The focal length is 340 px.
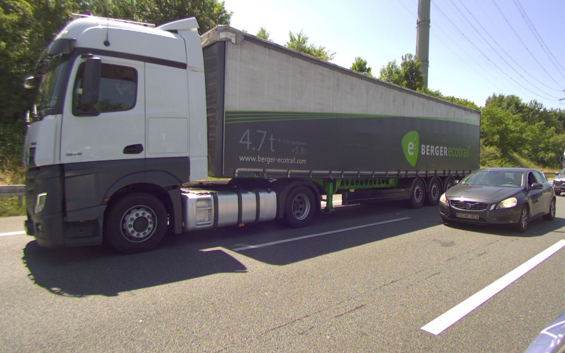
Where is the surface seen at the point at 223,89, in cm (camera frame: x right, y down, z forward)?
(-118, -166, 667)

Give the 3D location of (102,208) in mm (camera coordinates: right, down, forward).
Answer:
(-2739, 462, 5158)

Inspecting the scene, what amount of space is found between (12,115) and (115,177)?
12113mm

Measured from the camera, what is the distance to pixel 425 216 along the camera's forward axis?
9.70 m

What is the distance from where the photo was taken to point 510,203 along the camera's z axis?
25.4 feet

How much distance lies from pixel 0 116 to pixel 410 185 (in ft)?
54.3

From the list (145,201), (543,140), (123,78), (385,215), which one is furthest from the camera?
(543,140)

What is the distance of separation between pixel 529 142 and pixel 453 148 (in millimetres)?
60072

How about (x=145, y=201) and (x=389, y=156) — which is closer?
(x=145, y=201)

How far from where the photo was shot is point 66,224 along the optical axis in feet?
16.1

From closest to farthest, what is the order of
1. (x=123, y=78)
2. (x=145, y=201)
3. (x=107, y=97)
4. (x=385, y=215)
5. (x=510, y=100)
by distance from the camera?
1. (x=107, y=97)
2. (x=145, y=201)
3. (x=123, y=78)
4. (x=385, y=215)
5. (x=510, y=100)

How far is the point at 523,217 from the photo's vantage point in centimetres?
768

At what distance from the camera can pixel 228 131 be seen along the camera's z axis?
657cm

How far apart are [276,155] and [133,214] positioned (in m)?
3.08

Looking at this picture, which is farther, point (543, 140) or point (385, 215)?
point (543, 140)

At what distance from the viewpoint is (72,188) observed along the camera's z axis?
4886 millimetres

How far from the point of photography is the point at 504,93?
7481 centimetres

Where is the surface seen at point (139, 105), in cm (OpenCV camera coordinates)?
(-245, -117, 575)

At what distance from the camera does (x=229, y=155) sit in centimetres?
659

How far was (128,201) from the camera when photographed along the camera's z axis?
18.2 ft

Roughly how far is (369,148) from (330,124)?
1743 millimetres

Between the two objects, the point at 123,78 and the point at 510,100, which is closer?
the point at 123,78

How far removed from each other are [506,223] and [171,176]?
718 cm
